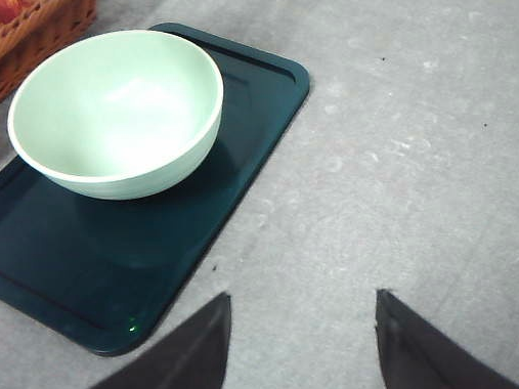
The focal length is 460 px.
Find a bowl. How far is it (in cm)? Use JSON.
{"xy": [117, 112], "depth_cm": 34.9}
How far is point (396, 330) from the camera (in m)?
0.101
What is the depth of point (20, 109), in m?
0.295
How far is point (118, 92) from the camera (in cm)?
34.8
